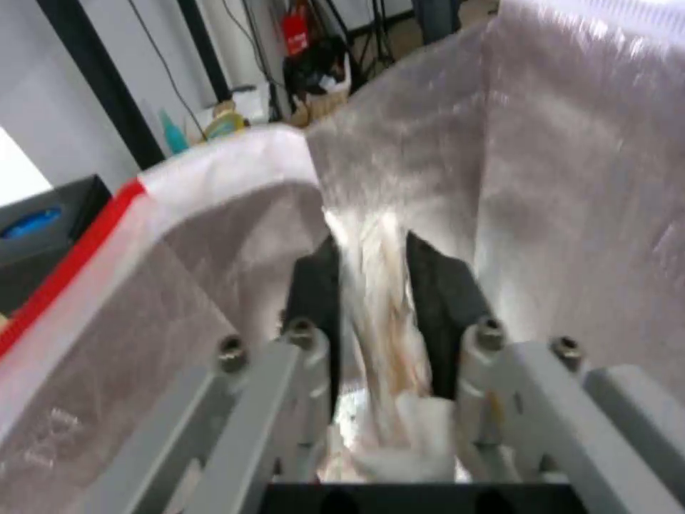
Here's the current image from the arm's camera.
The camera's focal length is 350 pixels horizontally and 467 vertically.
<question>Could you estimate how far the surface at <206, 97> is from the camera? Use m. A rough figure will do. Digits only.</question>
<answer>1.24</answer>
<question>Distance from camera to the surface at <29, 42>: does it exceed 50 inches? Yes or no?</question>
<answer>No</answer>
